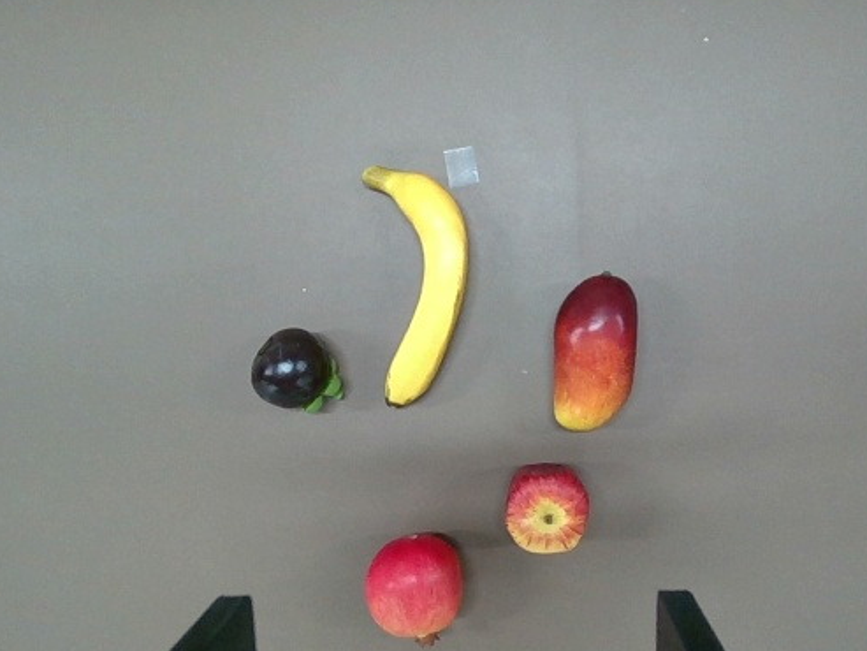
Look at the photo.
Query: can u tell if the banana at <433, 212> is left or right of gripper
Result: Left.
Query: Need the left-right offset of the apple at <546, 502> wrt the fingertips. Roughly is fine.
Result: Right 42 millimetres.
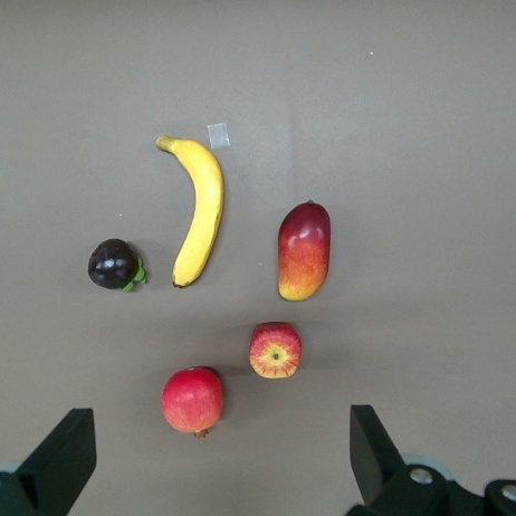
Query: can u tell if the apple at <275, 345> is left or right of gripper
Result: Right.
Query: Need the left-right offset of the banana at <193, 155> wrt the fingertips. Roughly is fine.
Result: Left 62 millimetres.
